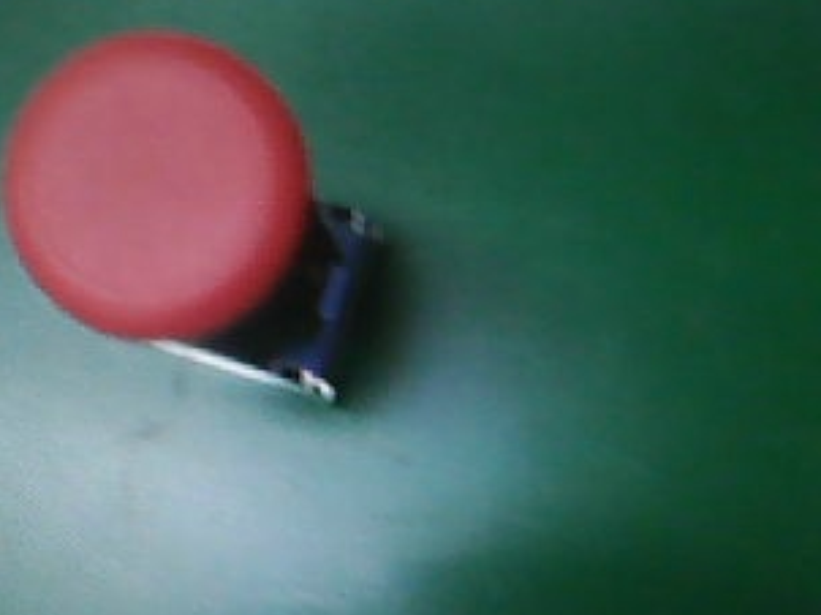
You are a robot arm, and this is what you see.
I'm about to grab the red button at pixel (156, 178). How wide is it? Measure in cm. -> 3
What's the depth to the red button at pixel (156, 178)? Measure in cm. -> 15
